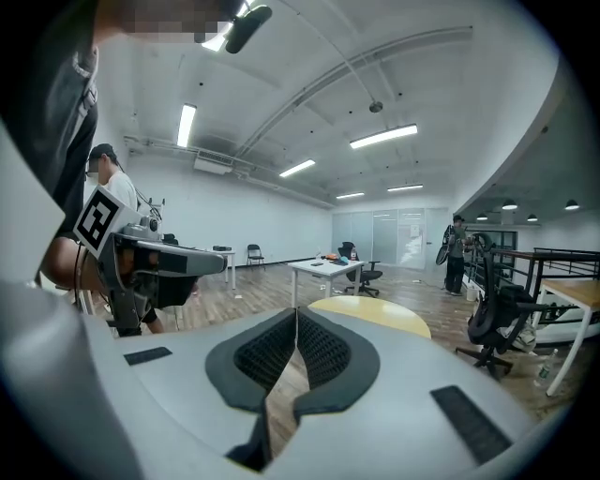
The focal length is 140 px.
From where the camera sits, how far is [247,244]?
4.520 meters

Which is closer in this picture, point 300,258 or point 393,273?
point 393,273

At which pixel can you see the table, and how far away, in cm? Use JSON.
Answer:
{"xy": [379, 314], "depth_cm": 62.5}

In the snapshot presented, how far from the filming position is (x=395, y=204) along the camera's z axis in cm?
532.8

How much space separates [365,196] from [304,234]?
3.517m

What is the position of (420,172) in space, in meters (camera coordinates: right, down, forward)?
(4.557, -2.450, 4.023)

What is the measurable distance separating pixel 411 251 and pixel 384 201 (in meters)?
2.464

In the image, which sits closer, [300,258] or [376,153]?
[376,153]

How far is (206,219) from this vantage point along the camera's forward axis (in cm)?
366.2

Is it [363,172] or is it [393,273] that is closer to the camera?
[393,273]

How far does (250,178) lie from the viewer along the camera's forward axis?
4106 mm

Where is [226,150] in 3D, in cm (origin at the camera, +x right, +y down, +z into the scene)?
(-204.1, -247.4, 338.7)

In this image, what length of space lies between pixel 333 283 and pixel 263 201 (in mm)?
3598

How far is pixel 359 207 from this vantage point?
6520mm

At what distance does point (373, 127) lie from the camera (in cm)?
263.4

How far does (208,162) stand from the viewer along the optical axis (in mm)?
2971

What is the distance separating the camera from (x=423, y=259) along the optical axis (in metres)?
4.391

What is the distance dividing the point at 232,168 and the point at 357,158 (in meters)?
3.901
